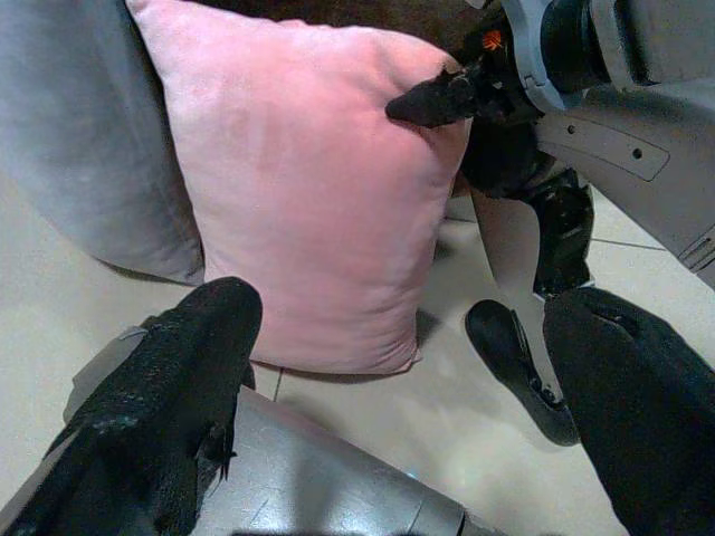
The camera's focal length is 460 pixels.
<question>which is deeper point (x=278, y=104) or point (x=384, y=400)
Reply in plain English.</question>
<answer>Between point (x=278, y=104) and point (x=384, y=400), the greater distance from the camera belongs to point (x=384, y=400).</answer>
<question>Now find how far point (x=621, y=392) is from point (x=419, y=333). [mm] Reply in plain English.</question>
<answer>The distance of point (x=419, y=333) from point (x=621, y=392) is about 581 mm.</answer>
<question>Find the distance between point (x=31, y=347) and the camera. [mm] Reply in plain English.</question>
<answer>Point (x=31, y=347) is at a depth of 578 mm.</answer>
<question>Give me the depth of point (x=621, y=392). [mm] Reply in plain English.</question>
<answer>The estimated depth of point (x=621, y=392) from the camera is 76 mm.</answer>
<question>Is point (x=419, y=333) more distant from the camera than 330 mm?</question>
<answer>Yes.</answer>
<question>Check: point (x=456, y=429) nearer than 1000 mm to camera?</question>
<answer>Yes.</answer>
